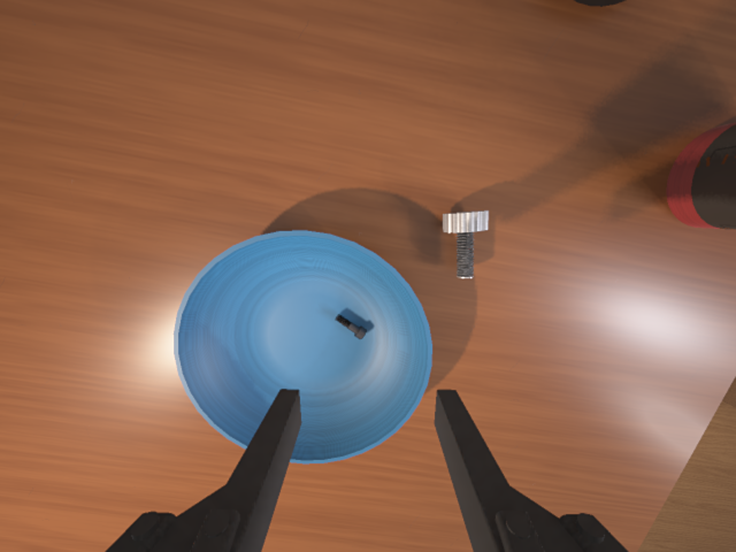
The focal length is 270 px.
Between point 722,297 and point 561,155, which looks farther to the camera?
point 722,297

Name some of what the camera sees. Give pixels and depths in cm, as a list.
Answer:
- bowl [299,342]: 21.0 cm
- bolt [352,327]: 20.0 cm

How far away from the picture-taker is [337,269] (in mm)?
189

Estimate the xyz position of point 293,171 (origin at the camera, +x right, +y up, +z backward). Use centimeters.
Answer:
(-5.1, 7.2, -18.5)

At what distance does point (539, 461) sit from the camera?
0.807ft

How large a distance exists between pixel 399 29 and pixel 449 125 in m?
0.064

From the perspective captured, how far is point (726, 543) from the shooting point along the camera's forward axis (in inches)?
47.63

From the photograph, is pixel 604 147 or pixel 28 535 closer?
pixel 604 147

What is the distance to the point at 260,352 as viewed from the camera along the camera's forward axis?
0.212 meters

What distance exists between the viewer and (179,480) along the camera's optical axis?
0.245 m

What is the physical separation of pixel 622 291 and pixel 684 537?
195.2 cm

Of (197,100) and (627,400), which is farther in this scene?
(627,400)

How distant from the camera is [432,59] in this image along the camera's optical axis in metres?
0.170

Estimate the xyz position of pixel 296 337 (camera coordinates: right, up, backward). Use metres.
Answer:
(-0.056, -0.048, -0.209)

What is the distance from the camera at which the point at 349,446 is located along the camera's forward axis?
0.200 m

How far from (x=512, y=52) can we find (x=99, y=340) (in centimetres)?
36.3

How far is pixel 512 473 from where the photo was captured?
0.816 feet

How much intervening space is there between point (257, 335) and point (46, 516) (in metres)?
0.286
